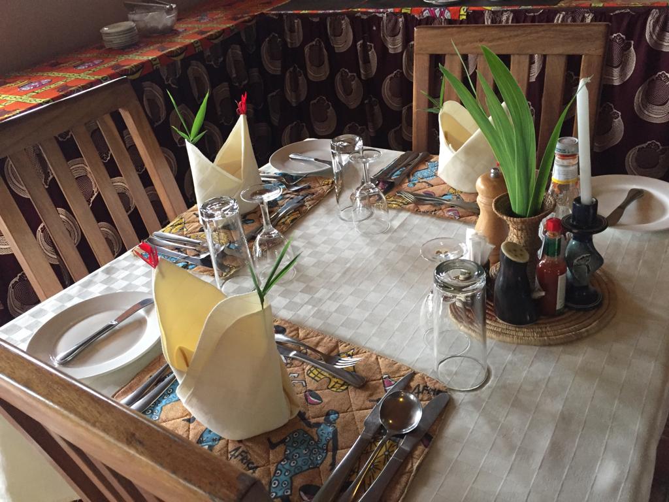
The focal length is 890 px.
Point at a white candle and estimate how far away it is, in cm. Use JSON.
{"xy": [584, 140], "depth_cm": 104.1}
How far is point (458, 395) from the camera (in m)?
1.037
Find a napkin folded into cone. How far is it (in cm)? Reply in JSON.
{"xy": [221, 355], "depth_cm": 95.5}
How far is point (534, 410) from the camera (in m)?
1.006
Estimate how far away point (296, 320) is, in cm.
119.6
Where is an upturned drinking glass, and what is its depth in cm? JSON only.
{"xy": [460, 325], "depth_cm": 112.2}
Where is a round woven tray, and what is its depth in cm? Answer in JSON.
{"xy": [551, 325], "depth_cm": 109.9}
